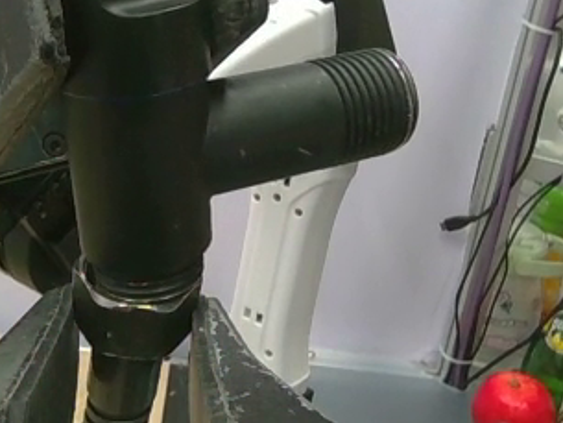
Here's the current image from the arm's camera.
<question>Tell me if the surface at (329, 211) is farther away than the surface at (403, 283). Yes or no?</question>
<answer>No</answer>
<question>Camera-to-surface at (211, 388) range?</question>
<answer>9.5 cm</answer>
<question>How far is the surface at (331, 198) from where the picture was taken?</question>
<answer>50.0 cm</answer>
<question>Estimate depth: the surface at (159, 340).</question>
<answer>13.0 cm</answer>
<question>Tell me the distance from the viewpoint to the surface at (45, 375).</question>
<answer>9.9 cm</answer>
